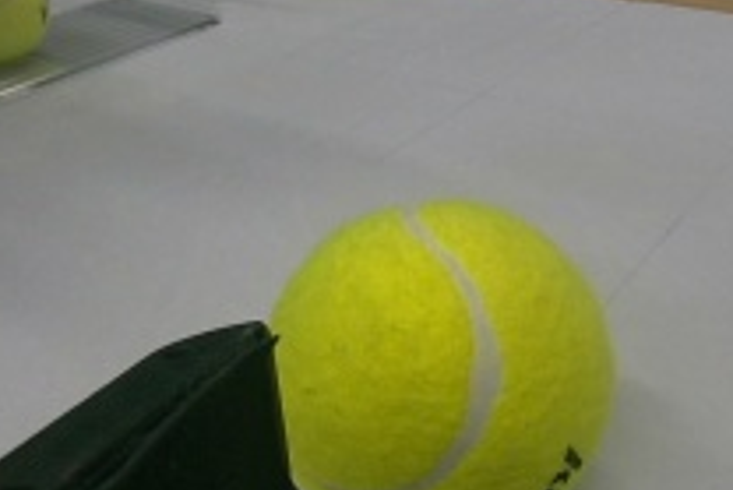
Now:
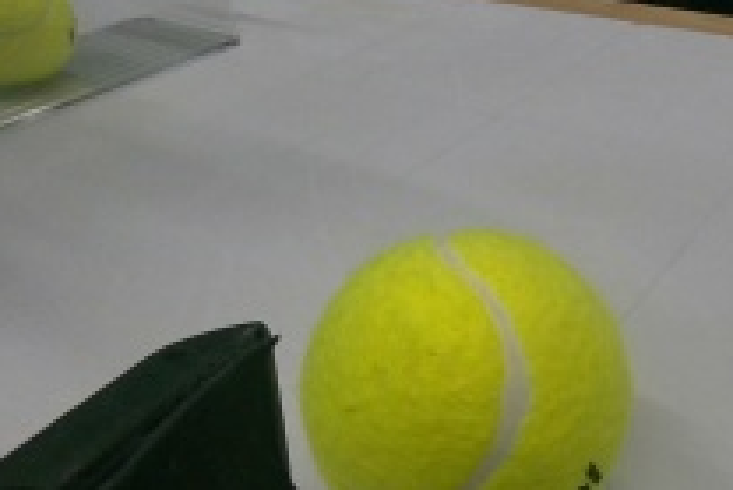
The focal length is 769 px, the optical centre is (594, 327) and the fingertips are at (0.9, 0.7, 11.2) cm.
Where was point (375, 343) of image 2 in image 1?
[335, 320]
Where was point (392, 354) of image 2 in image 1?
[354, 331]
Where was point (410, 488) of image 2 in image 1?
[374, 474]
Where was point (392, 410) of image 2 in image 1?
[353, 391]
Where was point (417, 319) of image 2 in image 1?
[381, 293]
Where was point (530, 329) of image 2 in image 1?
[501, 304]
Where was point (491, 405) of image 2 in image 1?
[459, 385]
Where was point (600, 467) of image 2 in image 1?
[580, 451]
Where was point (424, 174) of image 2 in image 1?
[407, 152]
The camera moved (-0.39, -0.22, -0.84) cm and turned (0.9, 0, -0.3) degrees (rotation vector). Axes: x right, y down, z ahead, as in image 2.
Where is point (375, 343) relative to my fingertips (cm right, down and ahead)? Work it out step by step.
Same point in image 1: (335, 320)
Lens distortion: small
Without the rotation = (335, 320) rotated by (-0.9, 0, 0.3) degrees = (335, 331)
Disparity in x = 335 − 375 = -40 px
Pixels from centre = 335 − 594 = -259 px
Depth = (focal length × move right − pixels from centre × move ahead) ÷ disparity = (769 × (-0.39) − (-259) × (-0.84)) ÷ (-40) = (-299.91 − 217.56) ÷ (-40) = -517.47 ÷ (-40) = 12.9 cm
Right of the camera = (x − centre x) × depth ÷ focal length = (375 − 594) × 12.9 ÷ 769 = -3.7 cm
Down from the camera = (y − centre y) × depth ÷ focal length = (343 − 327) × 12.9 ÷ 769 = 0.3 cm
From the fingertips = (right, down, depth) − fingertips = (-3.7, 0.3, 12.9) − (0.9, 0.7, 11.2) = (-4.6, -0.4, 1.7) cm
Between the fingers? no
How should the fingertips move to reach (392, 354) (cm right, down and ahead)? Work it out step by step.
Same point in image 1: (354, 331)
Lens distortion: small
Without the rotation = (354, 331) rotated by (-0.9, 0, 0.3) degrees = (354, 342)
Disparity in x = 354 − 392 = -38 px
Pixels from centre = 354 − 594 = -240 px
Depth = (focal length × move right − pixels from centre × move ahead) ÷ disparity = (769 × (-0.39) − (-240) × (-0.84)) ÷ (-38) = (-299.91 − 201.6) ÷ (-38) = -501.51 ÷ (-38) = 13.2 cm
Right of the camera = (x − centre x) × depth ÷ focal length = (392 − 594) × 13.2 ÷ 769 = -3.5 cm
Down from the camera = (y − centre y) × depth ÷ focal length = (354 − 327) × 13.2 ÷ 769 = 0.5 cm
From the fingertips = (right, down, depth) − fingertips = (-3.5, 0.5, 13.2) − (0.9, 0.7, 11.2) = (-4.4, -0.2, 2.0) cm
Between the fingers? no
